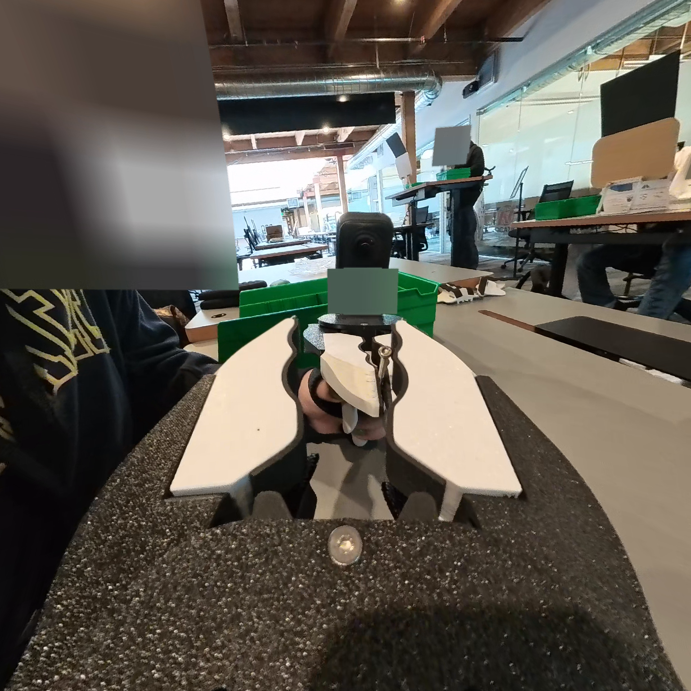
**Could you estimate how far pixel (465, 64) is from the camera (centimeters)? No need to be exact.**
453 cm

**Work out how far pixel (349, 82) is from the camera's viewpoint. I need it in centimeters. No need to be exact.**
398 cm

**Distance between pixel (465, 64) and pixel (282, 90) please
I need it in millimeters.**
2959 mm

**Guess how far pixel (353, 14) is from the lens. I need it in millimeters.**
3581 mm

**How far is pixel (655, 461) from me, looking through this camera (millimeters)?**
213 mm

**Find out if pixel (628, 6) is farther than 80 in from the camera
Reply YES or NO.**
YES

